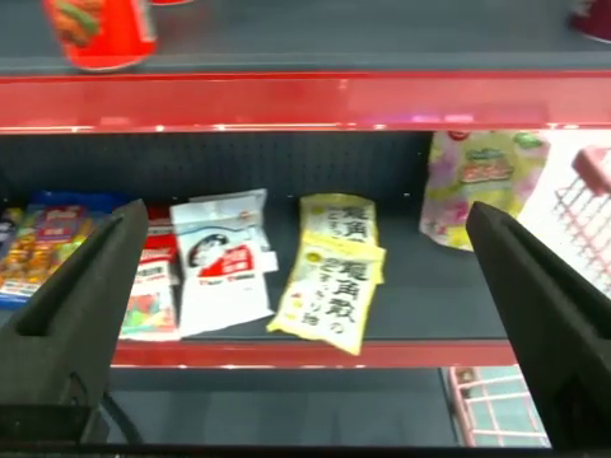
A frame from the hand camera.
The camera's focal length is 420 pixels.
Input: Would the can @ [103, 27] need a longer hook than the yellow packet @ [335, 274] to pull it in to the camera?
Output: no
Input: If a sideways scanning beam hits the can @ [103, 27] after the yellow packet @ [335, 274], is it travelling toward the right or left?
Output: left
